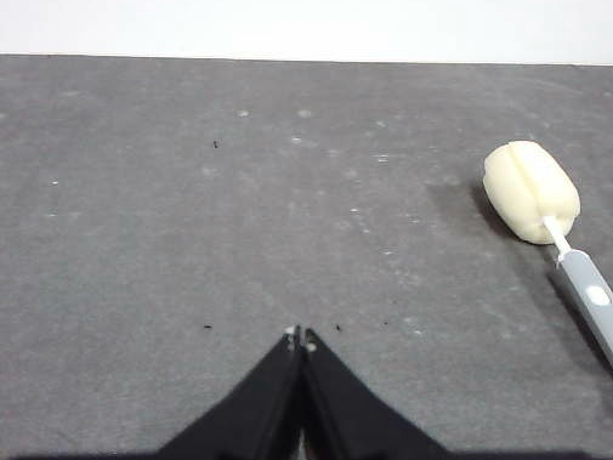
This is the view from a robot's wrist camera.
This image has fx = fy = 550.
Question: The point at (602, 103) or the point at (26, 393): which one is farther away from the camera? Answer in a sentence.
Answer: Seen from the camera, of the point at (602, 103) and the point at (26, 393) the further one is the point at (602, 103).

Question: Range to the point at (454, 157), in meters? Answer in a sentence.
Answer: The depth at the point at (454, 157) is 0.507 metres.

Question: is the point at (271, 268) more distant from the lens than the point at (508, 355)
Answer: yes

